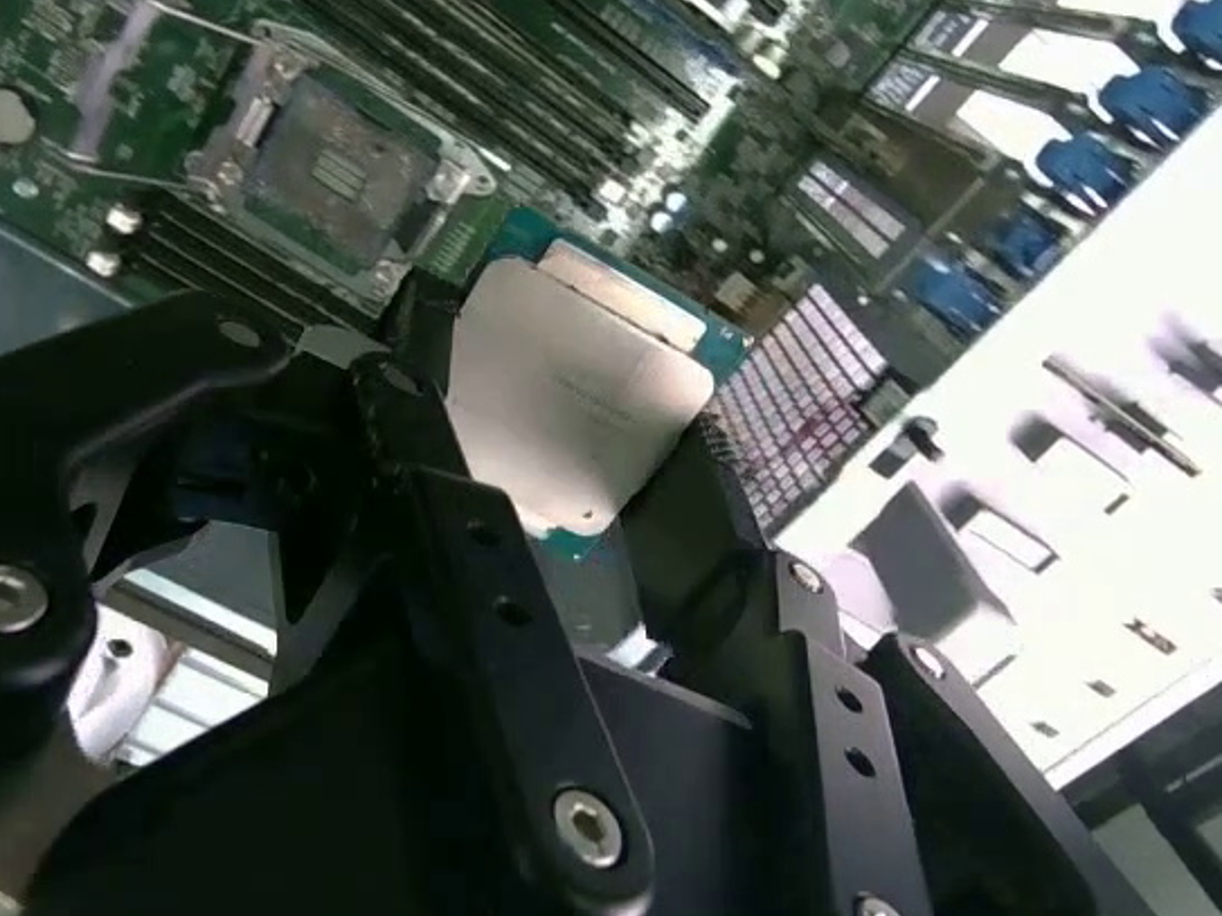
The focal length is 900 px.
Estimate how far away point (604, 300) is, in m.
0.140
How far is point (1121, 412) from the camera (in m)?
0.402
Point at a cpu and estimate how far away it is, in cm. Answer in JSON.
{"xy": [574, 408], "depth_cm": 14.8}
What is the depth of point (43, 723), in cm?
6.2
